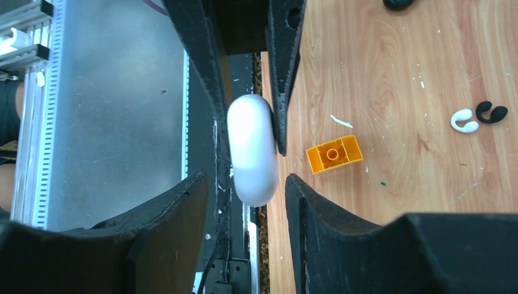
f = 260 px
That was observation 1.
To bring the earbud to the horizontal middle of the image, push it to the left.
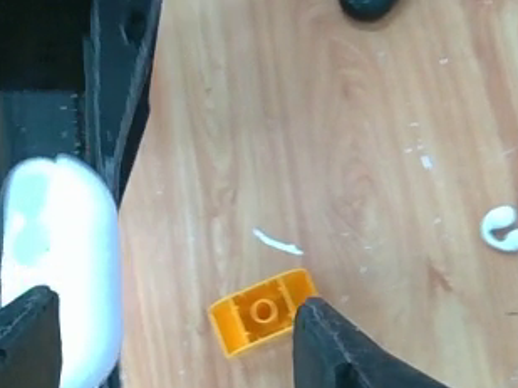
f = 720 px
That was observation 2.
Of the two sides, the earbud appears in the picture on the right.
